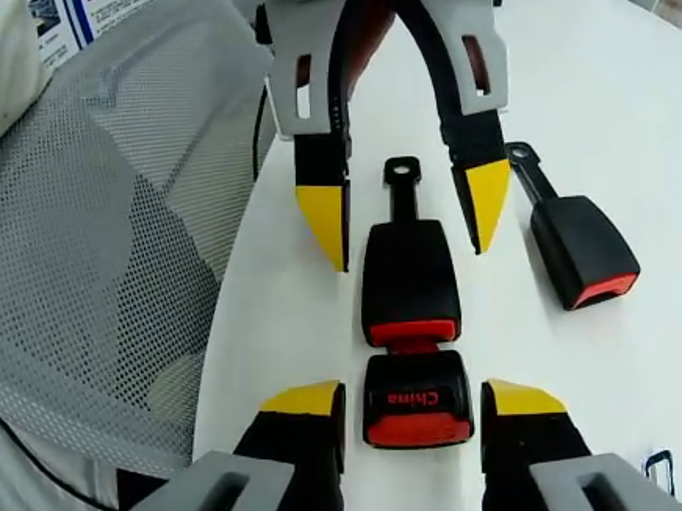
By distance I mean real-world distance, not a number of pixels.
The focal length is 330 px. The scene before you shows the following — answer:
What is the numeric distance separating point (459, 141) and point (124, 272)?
228 millimetres

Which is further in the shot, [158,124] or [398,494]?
[158,124]

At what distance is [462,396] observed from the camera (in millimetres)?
131

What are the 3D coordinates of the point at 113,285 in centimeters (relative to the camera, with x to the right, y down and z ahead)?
(-16.1, 2.1, 19.2)

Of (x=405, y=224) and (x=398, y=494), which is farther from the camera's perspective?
(x=405, y=224)

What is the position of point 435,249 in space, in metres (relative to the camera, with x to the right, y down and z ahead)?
(0.052, -0.003, 0.179)

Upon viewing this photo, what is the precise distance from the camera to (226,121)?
318 mm

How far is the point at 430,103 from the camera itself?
1.063 ft

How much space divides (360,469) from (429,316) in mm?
89

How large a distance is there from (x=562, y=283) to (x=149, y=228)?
0.948 feet

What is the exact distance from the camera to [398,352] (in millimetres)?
163

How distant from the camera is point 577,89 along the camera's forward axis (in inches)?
11.93

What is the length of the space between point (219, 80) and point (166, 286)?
0.756 feet

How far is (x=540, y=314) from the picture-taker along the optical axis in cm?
17.1

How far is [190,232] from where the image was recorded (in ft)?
0.85

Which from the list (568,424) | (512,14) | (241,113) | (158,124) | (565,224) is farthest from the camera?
(512,14)

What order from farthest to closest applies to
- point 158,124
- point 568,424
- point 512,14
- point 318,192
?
1. point 512,14
2. point 158,124
3. point 318,192
4. point 568,424

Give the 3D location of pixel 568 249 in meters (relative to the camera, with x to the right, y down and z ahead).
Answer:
(0.129, -0.003, 0.158)

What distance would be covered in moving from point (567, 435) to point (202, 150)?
33.0 centimetres

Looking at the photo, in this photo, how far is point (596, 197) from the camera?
0.21 m

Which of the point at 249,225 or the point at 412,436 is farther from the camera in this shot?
the point at 249,225

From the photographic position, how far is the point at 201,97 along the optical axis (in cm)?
29.5

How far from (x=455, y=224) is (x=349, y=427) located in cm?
15.2
